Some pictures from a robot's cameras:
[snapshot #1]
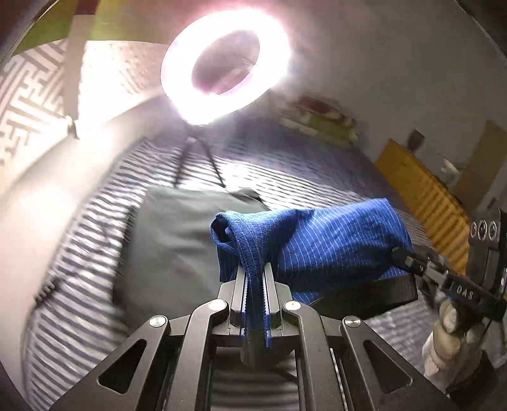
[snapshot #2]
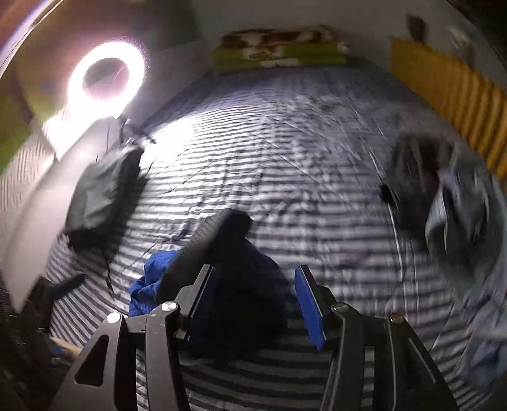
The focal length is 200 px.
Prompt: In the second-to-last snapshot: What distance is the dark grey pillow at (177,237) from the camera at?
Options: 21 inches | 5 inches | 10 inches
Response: 10 inches

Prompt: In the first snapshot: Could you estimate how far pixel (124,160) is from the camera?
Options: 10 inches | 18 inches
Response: 18 inches

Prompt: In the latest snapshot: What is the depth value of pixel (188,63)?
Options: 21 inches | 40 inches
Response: 40 inches

